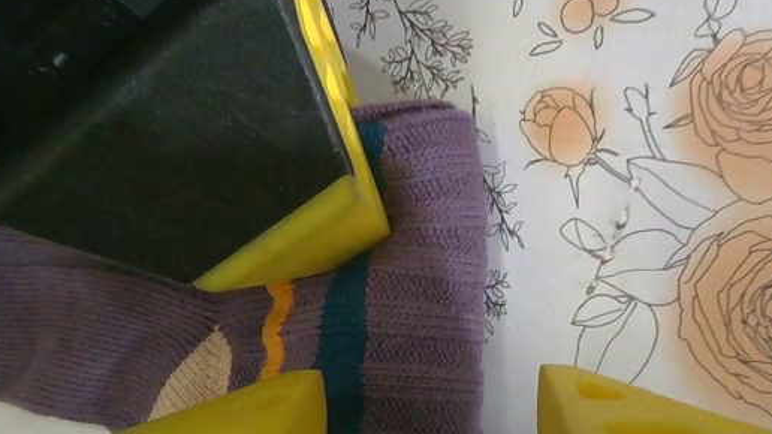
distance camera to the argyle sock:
178mm
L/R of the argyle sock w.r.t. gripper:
Left
